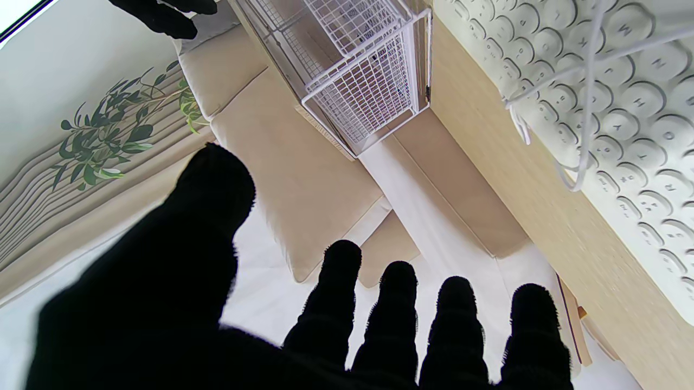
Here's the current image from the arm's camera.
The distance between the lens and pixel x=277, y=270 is 23 inches.
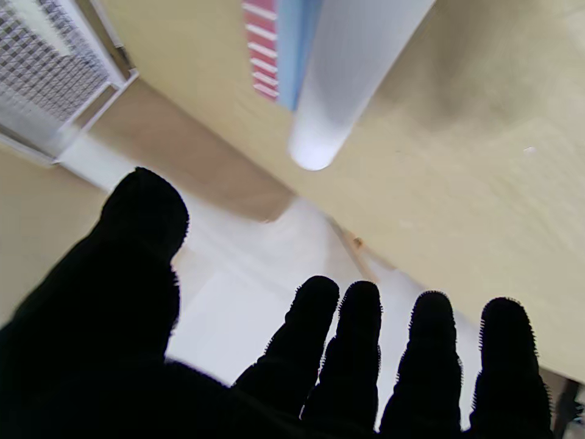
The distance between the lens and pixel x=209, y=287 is 21 inches.
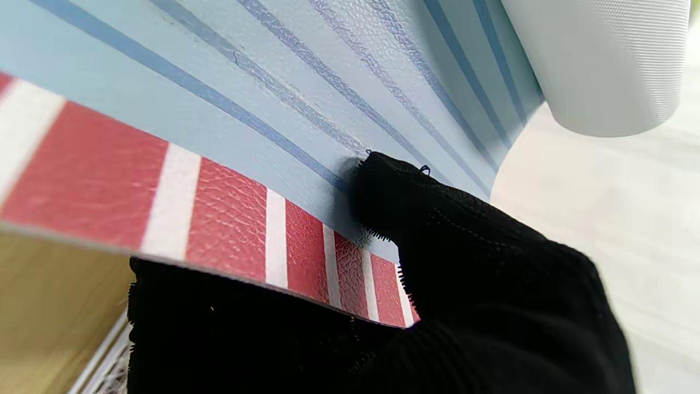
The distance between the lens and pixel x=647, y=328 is 17 inches.
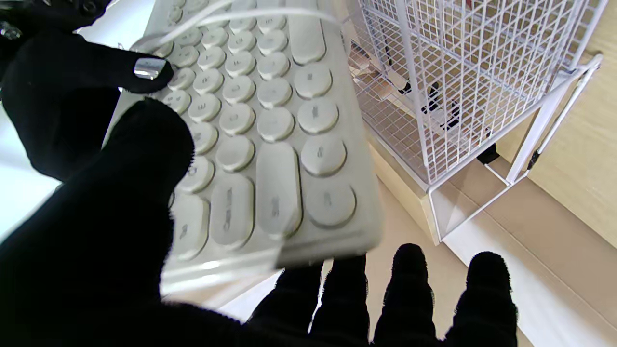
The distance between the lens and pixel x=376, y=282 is 17 inches.
